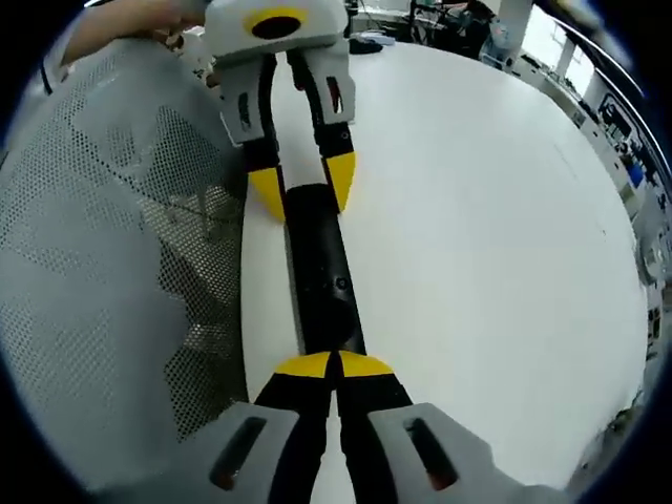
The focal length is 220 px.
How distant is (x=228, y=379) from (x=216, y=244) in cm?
11.5

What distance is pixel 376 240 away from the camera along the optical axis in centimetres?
16.8

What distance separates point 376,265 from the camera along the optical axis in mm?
161

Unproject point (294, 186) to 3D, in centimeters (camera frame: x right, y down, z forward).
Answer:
(-3.5, -6.0, 19.1)

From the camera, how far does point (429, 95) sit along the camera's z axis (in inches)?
10.46

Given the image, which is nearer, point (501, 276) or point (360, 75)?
point (501, 276)

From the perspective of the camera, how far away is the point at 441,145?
213mm

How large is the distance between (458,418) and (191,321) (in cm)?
21.5

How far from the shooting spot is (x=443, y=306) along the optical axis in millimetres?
147

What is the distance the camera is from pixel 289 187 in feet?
0.625

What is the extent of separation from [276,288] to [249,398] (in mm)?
86

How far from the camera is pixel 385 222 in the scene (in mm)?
175

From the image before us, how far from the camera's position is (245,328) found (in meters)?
0.144

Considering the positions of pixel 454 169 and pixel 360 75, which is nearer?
pixel 454 169

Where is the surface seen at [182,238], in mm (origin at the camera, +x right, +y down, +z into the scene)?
(-122, -11, 147)

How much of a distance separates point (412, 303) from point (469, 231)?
0.289 ft

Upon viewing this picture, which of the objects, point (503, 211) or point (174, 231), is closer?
point (174, 231)

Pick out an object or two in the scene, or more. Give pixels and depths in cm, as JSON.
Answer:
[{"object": "remote", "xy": [319, 264], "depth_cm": 14.7}]
